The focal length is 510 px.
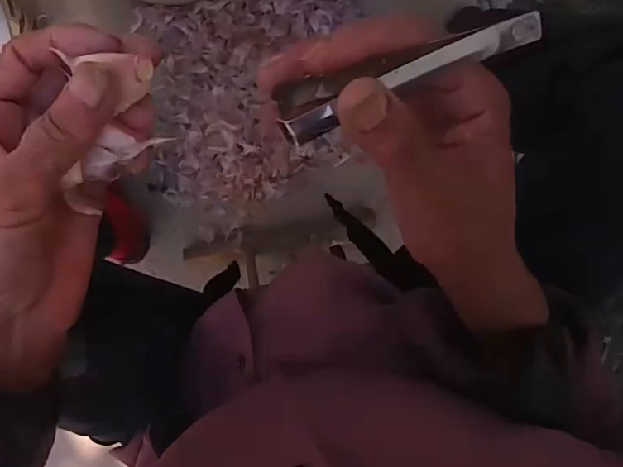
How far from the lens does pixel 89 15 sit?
0.614 m

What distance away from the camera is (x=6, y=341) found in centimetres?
17.2

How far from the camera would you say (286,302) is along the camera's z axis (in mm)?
359

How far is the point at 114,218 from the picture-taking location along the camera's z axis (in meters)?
0.594

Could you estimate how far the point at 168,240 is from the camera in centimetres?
69.2

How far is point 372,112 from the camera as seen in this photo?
0.164 metres

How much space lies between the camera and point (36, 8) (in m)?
0.585

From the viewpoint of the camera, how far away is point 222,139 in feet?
2.122
